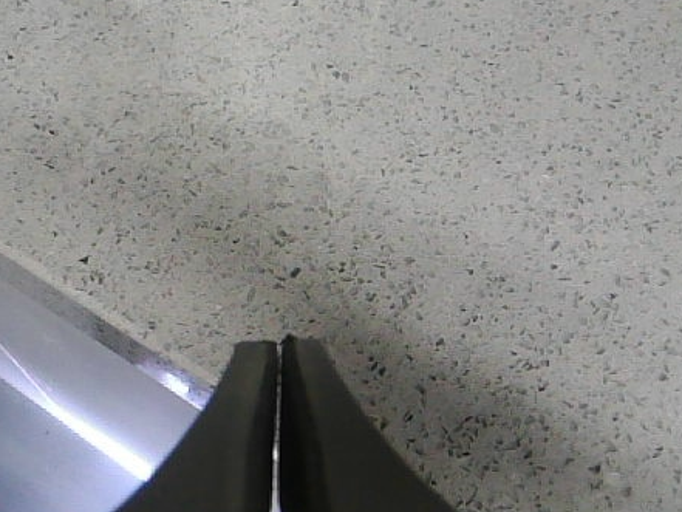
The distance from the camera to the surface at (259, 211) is 24.6 centimetres.
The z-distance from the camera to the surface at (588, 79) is 28.1 centimetres.
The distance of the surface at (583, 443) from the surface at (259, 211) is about 11.6 centimetres.
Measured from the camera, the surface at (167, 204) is 24.5 centimetres away.
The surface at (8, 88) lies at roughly 26.2 centimetres from the camera.
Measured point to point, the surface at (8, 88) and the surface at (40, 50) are 2.0 centimetres apart.
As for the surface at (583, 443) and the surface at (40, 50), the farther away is the surface at (40, 50).
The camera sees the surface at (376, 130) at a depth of 26.4 centimetres.
